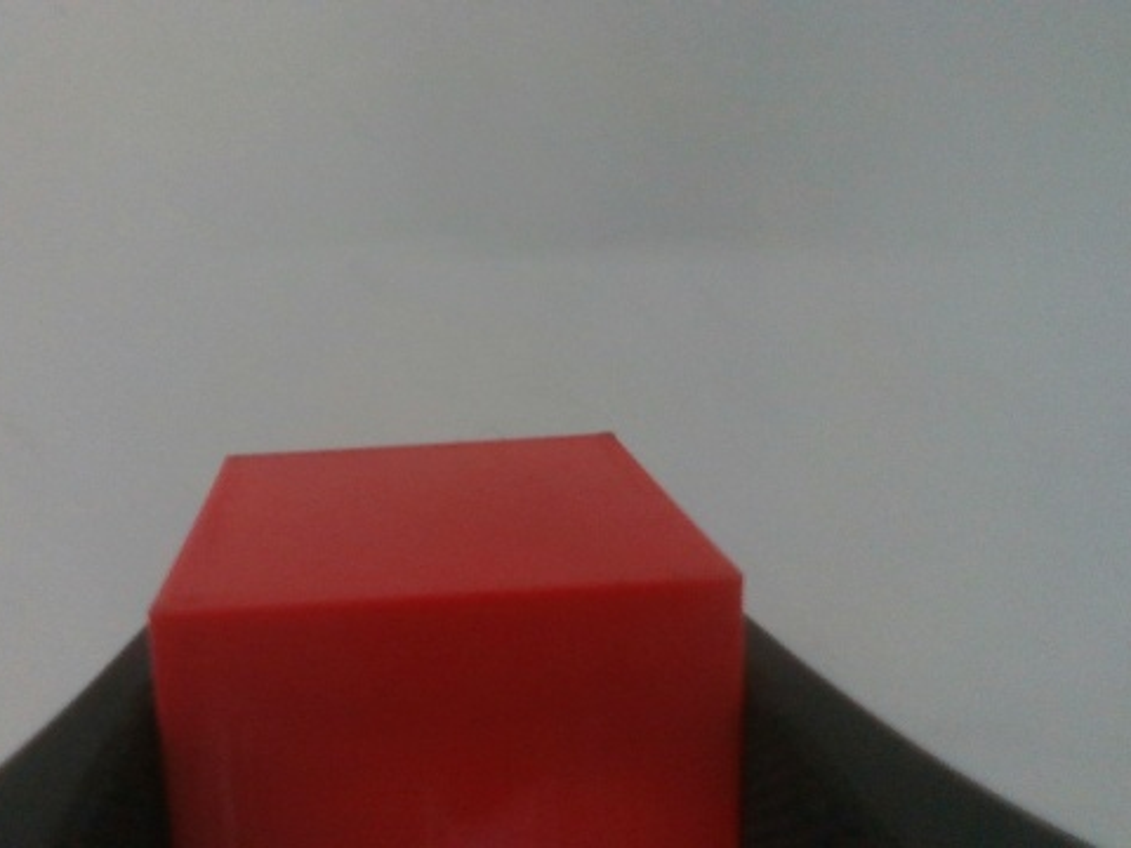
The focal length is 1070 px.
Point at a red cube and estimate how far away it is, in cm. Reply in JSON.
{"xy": [448, 623], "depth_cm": 9.2}
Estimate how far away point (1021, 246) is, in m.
0.22
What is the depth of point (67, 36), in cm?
20.0
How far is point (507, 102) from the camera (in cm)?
21.1
